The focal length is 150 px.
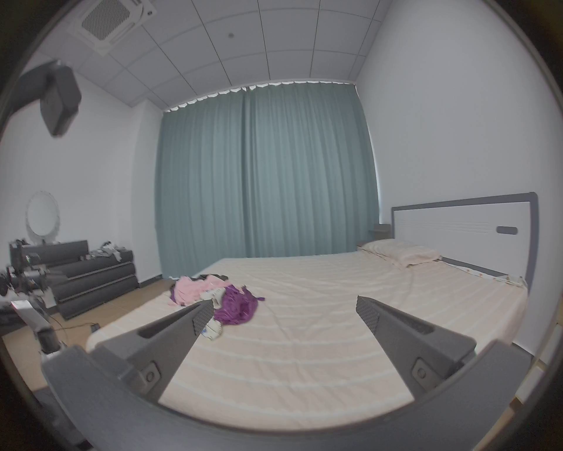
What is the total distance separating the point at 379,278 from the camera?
2.557 ft

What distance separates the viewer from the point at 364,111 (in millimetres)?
1713

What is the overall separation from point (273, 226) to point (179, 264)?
62.30 inches

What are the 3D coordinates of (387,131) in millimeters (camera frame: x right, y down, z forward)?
(1231, -1085, 1352)

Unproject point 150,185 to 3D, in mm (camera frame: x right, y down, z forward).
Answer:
(-2044, -637, 1869)

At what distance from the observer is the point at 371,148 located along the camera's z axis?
1.761 metres

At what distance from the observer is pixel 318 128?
1.788 meters

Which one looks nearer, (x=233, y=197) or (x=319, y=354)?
(x=319, y=354)

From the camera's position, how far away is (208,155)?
1.890 meters

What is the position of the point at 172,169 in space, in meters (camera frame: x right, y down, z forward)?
(-1.661, -0.856, 1.938)

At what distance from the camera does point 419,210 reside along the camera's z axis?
1.064m

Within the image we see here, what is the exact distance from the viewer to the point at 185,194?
194.5cm

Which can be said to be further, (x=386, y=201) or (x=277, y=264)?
(x=386, y=201)

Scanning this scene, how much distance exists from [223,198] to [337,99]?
2167 millimetres

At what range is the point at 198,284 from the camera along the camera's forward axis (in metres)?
0.673

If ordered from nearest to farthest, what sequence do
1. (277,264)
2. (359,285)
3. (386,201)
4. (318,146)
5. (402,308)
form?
(402,308), (359,285), (277,264), (386,201), (318,146)

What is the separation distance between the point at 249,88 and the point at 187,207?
6.675ft

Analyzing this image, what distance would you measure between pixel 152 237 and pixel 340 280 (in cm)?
257.3

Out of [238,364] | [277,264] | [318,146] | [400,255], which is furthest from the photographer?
[318,146]

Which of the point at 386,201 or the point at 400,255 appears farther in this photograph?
the point at 386,201

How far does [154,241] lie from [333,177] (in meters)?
2.785

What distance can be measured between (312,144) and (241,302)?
1.916 m

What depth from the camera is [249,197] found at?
1863 mm
